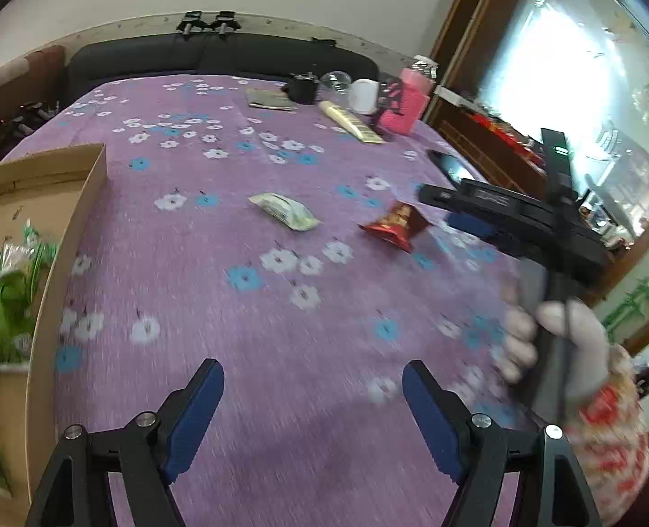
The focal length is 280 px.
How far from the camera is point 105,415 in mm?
92

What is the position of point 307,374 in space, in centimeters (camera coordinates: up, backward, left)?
(-6.2, -14.7, 1.0)

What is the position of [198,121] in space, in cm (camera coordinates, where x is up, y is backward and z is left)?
(20.4, -32.8, 17.3)

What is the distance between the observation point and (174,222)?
194 millimetres

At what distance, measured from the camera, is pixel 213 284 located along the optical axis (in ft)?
0.554

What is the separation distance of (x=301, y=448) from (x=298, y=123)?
429 millimetres

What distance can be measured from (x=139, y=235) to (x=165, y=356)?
10.2 cm

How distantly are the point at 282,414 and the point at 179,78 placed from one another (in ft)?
2.312

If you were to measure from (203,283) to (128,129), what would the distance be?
0.290 metres

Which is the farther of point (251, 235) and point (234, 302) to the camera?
point (251, 235)

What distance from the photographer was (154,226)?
0.607ft

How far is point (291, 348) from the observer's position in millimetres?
156

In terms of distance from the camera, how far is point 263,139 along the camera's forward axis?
0.325 meters

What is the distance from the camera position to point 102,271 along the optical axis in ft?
0.476

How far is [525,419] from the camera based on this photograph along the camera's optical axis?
0.165 meters

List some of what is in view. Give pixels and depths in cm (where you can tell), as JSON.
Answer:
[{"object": "cardboard box", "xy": [77, 210]}, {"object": "pale green snack packet", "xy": [283, 210], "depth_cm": 22.2}, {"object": "dark sofa", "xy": [222, 61], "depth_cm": 104.1}]

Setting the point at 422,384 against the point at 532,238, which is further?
the point at 532,238

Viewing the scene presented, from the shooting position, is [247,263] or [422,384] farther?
[247,263]
